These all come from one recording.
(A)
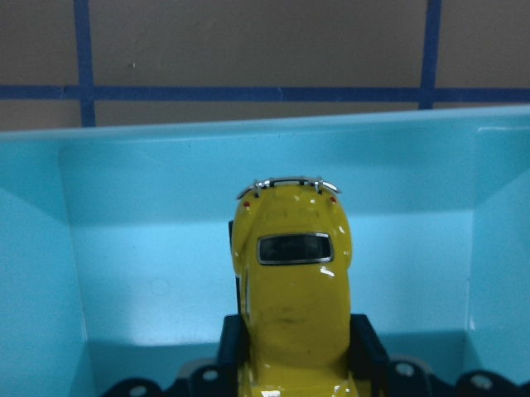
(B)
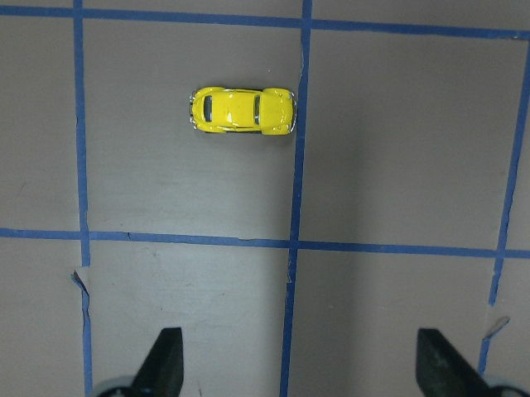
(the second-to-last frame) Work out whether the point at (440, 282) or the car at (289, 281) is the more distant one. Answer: the point at (440, 282)
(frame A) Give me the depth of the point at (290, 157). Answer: roughly 27.4 centimeters
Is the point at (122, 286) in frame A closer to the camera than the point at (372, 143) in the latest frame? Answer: yes
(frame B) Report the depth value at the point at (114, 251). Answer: roughly 44.4 centimeters
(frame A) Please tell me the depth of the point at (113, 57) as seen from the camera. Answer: roughly 26.6 centimeters
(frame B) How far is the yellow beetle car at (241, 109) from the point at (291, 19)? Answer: roughly 11.3 centimeters
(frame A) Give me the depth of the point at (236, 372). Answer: roughly 11.3 centimeters
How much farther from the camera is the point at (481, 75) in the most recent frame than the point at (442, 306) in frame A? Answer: 11.7 centimeters
